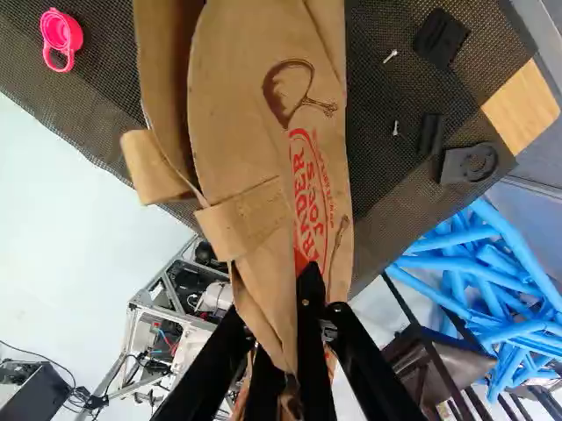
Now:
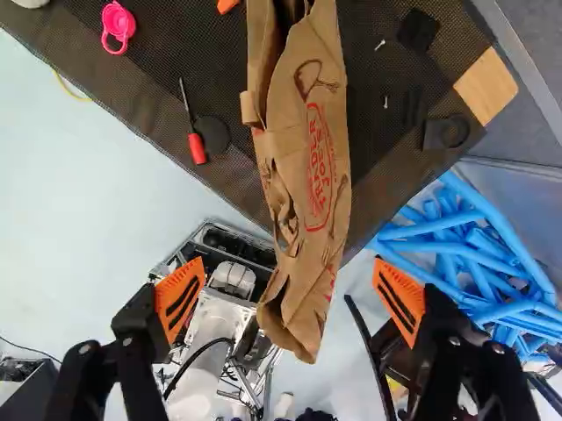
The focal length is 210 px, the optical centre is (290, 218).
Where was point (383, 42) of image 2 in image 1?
[395, 52]
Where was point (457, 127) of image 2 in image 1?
[482, 158]
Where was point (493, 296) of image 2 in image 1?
[503, 314]
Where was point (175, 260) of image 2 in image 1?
[159, 284]
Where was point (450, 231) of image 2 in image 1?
[460, 247]
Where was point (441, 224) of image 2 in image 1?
[451, 239]
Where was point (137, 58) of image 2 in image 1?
[88, 75]
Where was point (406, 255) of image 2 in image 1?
[413, 272]
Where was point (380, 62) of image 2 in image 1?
[390, 78]
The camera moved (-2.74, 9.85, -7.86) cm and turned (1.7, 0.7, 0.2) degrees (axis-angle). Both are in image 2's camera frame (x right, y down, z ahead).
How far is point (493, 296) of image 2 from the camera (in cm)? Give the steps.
In image 1: (503, 314)
Lens distortion: too large to triangulate
Estimated depth ≈ 116.5 cm
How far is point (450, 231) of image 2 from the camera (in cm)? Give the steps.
In image 1: (460, 247)
Lens distortion: small
Corrected for the turn = (460, 247) rotated by (-1.7, -0.7, -0.2) degrees = (457, 252)
Disparity in y = 252 - 231 = 21 px
Pixels from centre = 252 - 218 = 34 px
Depth = (focal length * move down - pixels from centre * move ahead) / disparity = (210 * 9.85 - 34 * (-7.86)) / 21 = (2068.5 - (-267.24)) / 21 = 2335.74 / 21 = 111.2 cm
